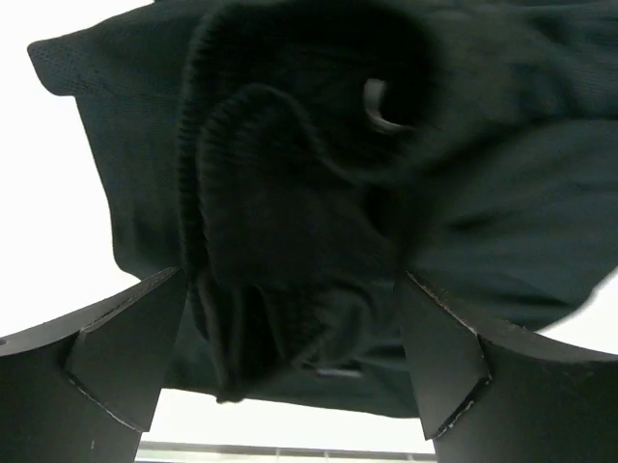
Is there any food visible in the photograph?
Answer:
No, there is no food visible in the photograph.
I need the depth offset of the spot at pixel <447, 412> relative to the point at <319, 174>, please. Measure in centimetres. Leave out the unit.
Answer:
-7.9
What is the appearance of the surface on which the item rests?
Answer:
A plain white surface
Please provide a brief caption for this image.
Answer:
Gripper above a crumpled dark garment
